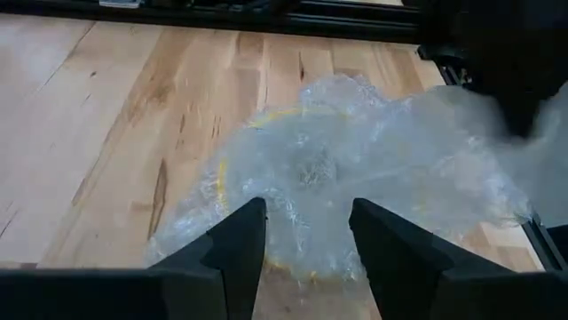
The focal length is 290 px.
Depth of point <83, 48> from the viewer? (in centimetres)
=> Close to 34.0 centimetres.
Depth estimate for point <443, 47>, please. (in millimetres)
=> Around 389 millimetres.
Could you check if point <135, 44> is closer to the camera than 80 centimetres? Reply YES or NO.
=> YES
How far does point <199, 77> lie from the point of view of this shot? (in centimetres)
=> About 32.2 centimetres.
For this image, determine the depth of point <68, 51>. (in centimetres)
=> The depth is 33.5 centimetres.
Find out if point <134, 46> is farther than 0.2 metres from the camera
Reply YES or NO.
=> YES
